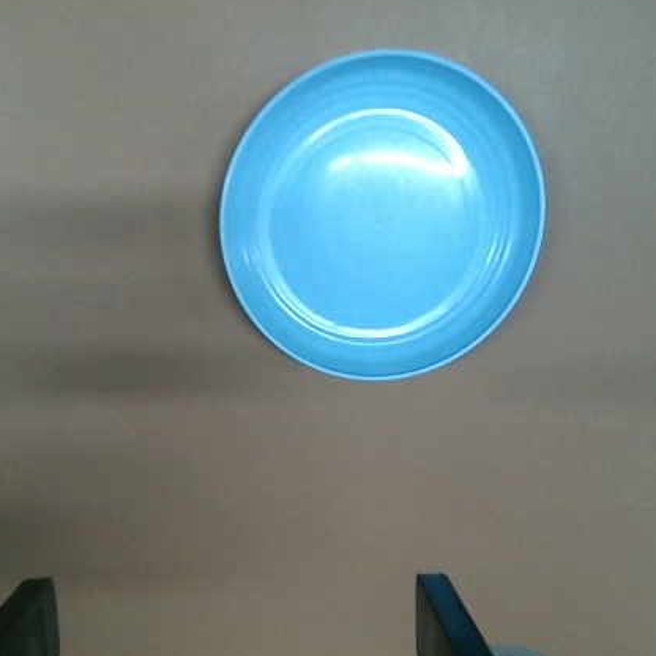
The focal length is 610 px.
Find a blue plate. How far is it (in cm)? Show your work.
Pixel: (382, 213)
Opposite edges: (382, 51), (382, 379)
Span in the image = 379 - 51 = 328 px
Physical span: about 19.6 cm
Distance = focal length * physical span / span in the image = 610 * 19.6 / 328 = 36.5 cm
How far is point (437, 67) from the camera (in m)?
0.344
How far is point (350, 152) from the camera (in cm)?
37.6
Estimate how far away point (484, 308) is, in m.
0.394
